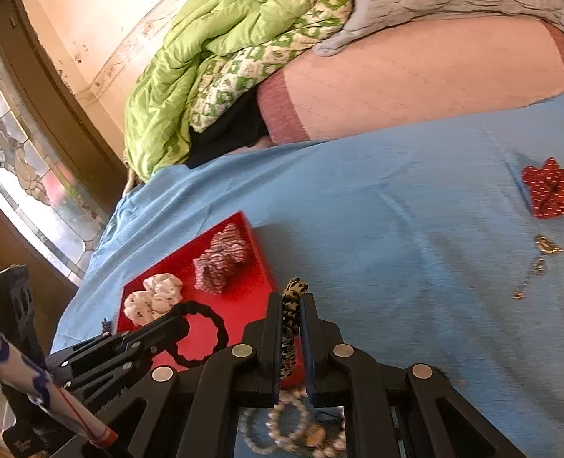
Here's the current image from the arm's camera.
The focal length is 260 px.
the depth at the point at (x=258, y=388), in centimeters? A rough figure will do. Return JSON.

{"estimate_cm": 6}

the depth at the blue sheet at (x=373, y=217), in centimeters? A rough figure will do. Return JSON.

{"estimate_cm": 28}

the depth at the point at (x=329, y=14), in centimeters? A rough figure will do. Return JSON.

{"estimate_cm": 35}

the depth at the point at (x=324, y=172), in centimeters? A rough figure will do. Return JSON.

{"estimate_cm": 40}

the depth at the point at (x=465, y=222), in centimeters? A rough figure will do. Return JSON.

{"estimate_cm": 21}

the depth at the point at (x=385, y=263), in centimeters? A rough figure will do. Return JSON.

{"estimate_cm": 23}

